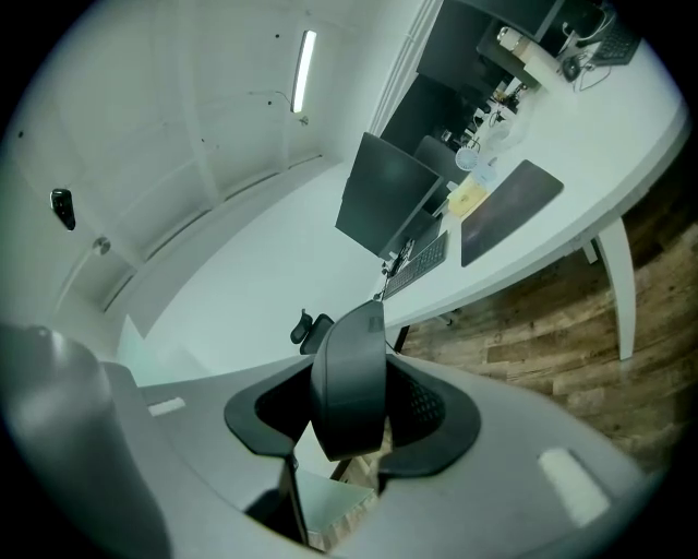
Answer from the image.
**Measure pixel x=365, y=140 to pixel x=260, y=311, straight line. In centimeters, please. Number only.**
178.1

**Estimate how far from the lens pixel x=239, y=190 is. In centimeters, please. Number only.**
244.5

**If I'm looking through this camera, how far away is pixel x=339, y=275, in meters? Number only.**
2.017

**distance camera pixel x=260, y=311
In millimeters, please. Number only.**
1643

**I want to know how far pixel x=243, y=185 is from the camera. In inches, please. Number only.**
98.2

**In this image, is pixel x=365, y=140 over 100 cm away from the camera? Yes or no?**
no

